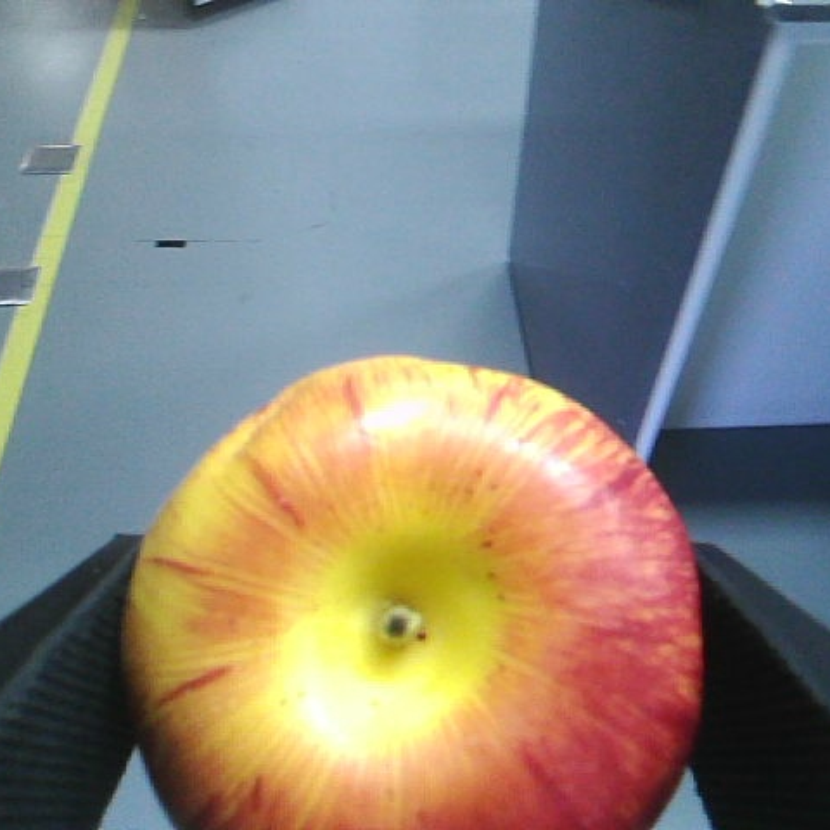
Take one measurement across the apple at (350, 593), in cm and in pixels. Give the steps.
Physical size ≈ 7.1 cm
Edges: (130, 593), (697, 593)
Size in pixels = 697 − 130 = 567 px
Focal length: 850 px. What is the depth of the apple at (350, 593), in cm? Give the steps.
Depth = focal length × physical size / size in pixels = 850 × 7.1 / 567 = 10.6 cm
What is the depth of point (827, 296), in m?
1.315
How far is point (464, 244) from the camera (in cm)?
187.3
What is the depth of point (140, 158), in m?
2.074
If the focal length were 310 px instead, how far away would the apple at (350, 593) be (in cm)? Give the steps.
Depth = focal length × physical size / size in pixels = 310 × 7.1 / 567 = 3.9 cm
